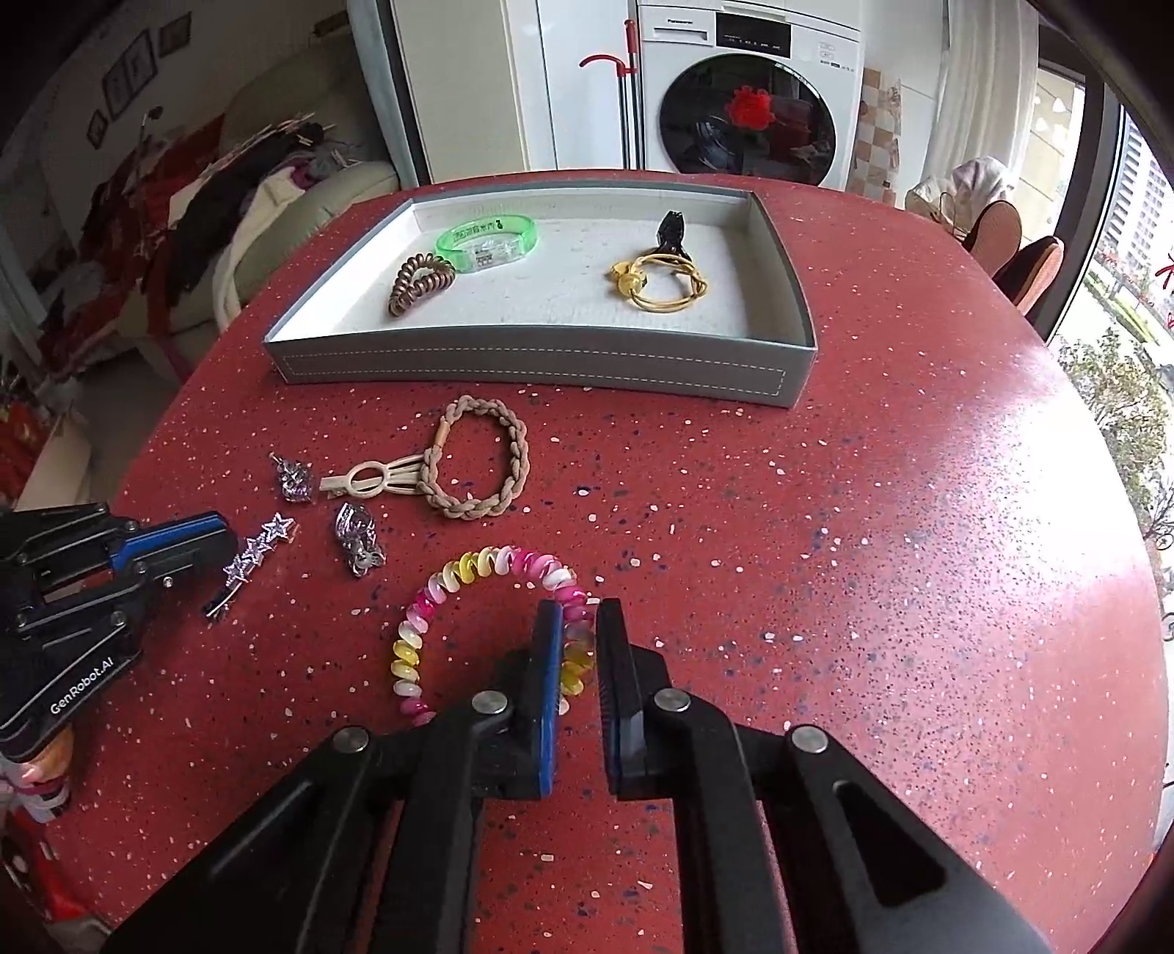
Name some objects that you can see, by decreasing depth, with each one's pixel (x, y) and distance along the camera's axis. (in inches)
1. green wristband: [479, 244], 11.7 in
2. brown spiral hair tie: [422, 275], 10.9 in
3. black hair clip: [671, 232], 9.4 in
4. gray shallow box: [555, 315], 9.1 in
5. yellow hair tie: [629, 278], 8.9 in
6. silver metal charm: [296, 481], 7.2 in
7. beige braided hair tie: [513, 484], 6.7 in
8. silver metal charm: [354, 526], 6.6 in
9. colorful beaded bracelet: [546, 571], 5.4 in

